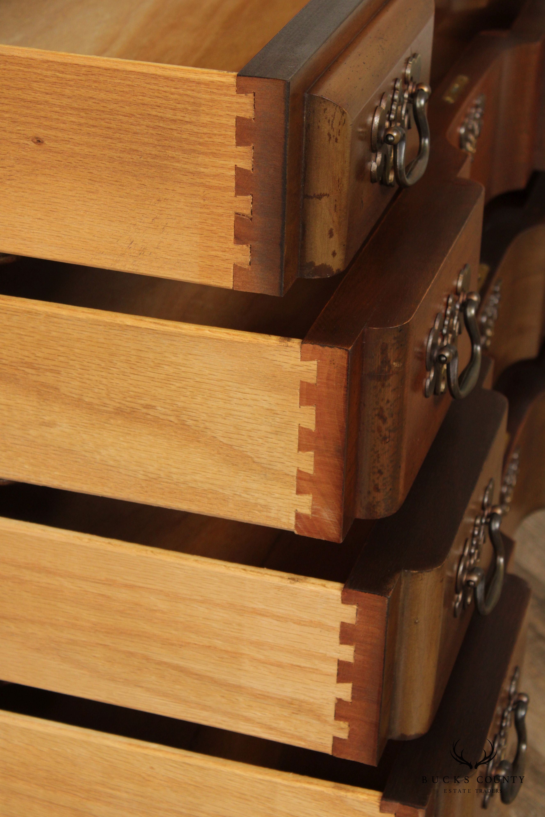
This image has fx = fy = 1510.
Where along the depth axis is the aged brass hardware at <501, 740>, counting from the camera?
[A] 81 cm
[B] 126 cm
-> A
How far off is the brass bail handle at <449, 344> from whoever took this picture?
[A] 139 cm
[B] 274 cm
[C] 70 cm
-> C
